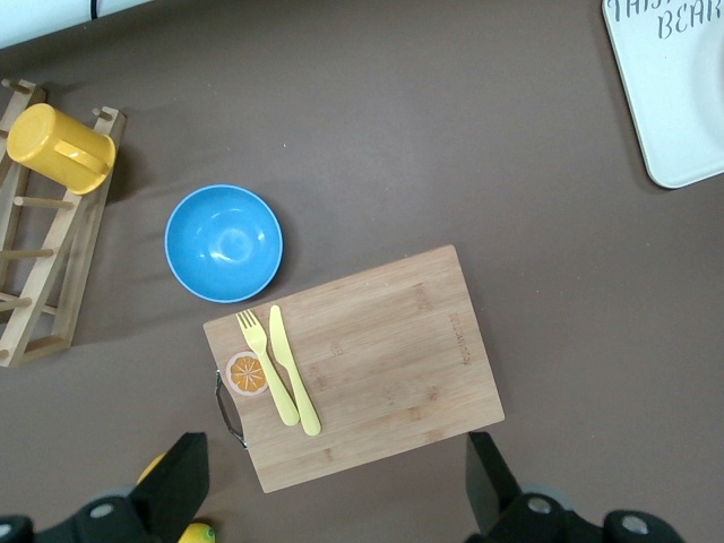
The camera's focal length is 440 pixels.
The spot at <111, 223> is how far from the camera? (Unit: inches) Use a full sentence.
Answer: From the viewpoint of this photo, the spot at <111, 223> is 21.6 inches away.
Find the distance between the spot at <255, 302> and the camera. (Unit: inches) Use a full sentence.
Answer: Measured from the camera, the spot at <255, 302> is 21.9 inches away.
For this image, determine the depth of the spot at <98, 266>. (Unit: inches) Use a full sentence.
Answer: The depth at the spot at <98, 266> is 21.8 inches.
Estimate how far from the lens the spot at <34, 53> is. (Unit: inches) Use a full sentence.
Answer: Looking through the camera, the spot at <34, 53> is about 20.9 inches away.
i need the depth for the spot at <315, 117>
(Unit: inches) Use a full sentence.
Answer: The spot at <315, 117> sits 21.2 inches from the camera.
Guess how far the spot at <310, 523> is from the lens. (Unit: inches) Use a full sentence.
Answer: The range from the camera to the spot at <310, 523> is 23.0 inches.
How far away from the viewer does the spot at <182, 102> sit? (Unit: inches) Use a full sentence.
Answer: From the viewpoint of this photo, the spot at <182, 102> is 21.1 inches away.
